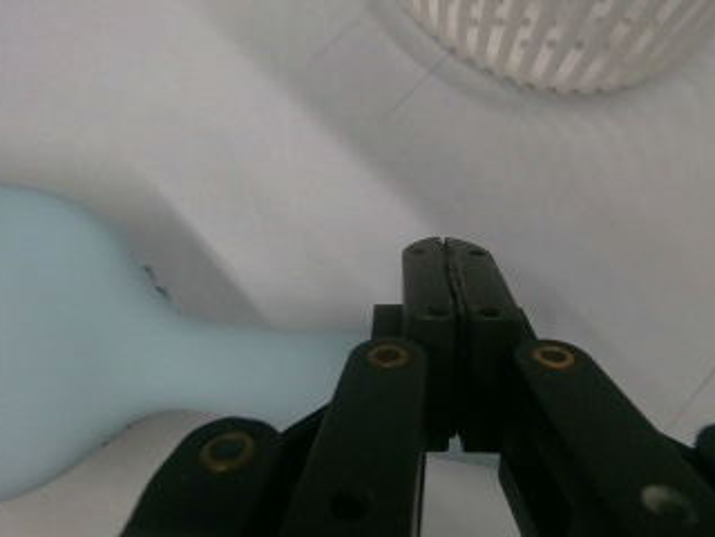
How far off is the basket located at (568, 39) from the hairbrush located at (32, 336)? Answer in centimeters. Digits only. 14.2
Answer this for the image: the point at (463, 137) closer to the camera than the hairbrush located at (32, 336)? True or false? false
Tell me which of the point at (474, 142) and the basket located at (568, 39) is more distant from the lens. point at (474, 142)
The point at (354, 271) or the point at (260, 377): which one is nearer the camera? point at (260, 377)
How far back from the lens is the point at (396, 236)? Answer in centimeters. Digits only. 14.3
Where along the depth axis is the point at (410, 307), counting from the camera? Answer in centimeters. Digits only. 8.2
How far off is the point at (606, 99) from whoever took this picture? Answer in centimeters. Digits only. 14.3
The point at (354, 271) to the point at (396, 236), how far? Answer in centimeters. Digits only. 1.6
